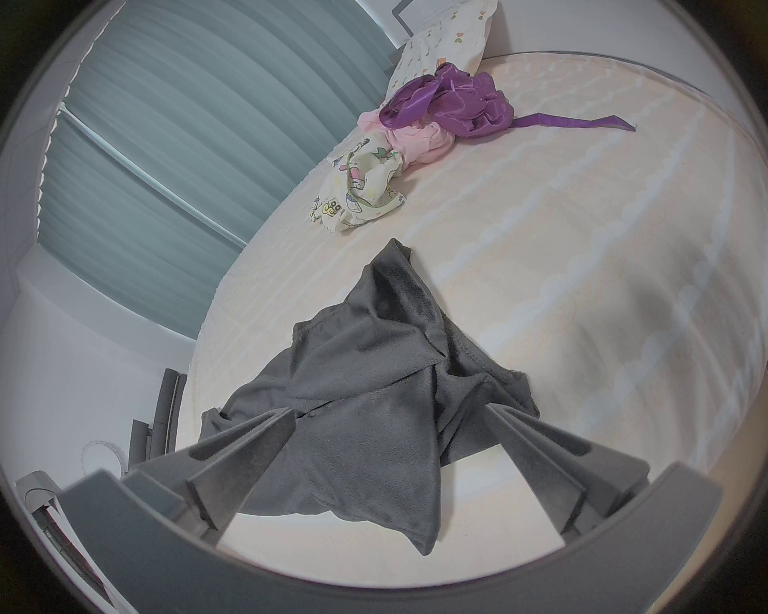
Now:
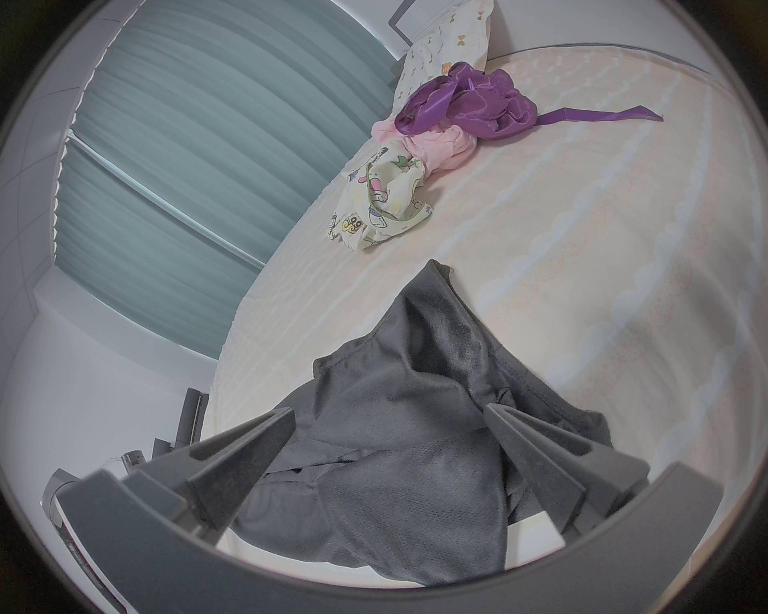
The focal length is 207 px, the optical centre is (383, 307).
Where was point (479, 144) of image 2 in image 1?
[456, 141]
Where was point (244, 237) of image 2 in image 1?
[227, 215]
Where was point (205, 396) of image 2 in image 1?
[183, 376]
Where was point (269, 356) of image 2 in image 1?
[248, 330]
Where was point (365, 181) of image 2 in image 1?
[345, 169]
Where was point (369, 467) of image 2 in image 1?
[332, 417]
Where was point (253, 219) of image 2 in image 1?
[237, 197]
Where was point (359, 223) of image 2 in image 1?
[338, 207]
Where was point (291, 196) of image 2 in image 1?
[278, 177]
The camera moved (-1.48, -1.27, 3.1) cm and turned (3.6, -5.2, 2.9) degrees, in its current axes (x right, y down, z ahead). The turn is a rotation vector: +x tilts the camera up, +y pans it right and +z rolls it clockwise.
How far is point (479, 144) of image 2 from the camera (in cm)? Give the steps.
In image 1: (456, 141)
Lens distortion: too large to triangulate
Depth ≈ 25.3 cm
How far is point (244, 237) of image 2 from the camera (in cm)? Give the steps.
In image 1: (227, 215)
Lens distortion: too large to triangulate
Depth ≈ 137.6 cm
